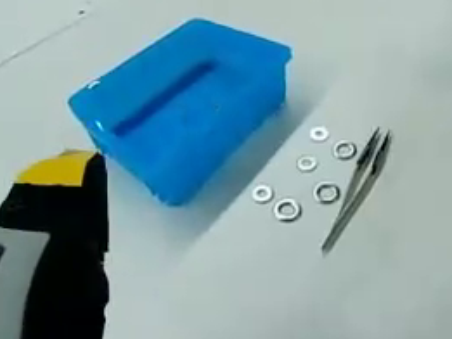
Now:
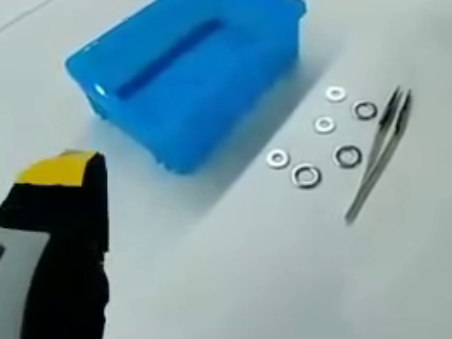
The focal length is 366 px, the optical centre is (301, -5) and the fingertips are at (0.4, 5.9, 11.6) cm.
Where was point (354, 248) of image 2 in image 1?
[335, 275]
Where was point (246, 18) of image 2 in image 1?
[237, 61]
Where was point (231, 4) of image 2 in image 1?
[223, 47]
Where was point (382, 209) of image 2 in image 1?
[361, 240]
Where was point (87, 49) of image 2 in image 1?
[89, 88]
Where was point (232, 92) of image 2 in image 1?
[223, 131]
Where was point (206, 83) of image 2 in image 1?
[199, 122]
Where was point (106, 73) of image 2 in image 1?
[106, 111]
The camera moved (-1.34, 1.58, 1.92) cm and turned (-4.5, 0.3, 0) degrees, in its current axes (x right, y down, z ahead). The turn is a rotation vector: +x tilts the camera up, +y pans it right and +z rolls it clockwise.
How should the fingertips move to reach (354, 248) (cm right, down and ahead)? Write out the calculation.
Same point in image 1: (335, 275)
Lens distortion: too large to triangulate
Depth ≈ 17.0 cm
Right of the camera ≈ 3.0 cm
Down from the camera ≈ 14.4 cm
Offset = (right, down, depth) − fingertips = (3.0, 14.4, 17.0) − (0.4, 5.9, 11.6) = (2.6, 8.5, 5.4) cm
Between the fingers? no
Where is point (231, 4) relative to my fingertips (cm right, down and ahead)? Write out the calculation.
Same point in image 1: (223, 47)
Lens distortion: too large to triangulate
Depth ≈ 34.4 cm
Right of the camera = (x − centre x) × depth ÷ focal length = (231 − 301) × 34.4 ÷ 366 = -6.6 cm
Down from the camera = (y − centre y) × depth ÷ focal length = (4 − (-5)) × 34.4 ÷ 366 = 0.8 cm
Offset = (right, down, depth) − fingertips = (-6.6, 0.8, 34.4) − (0.4, 5.9, 11.6) = (-7.0, -5.1, 22.8) cm
Between the fingers? no
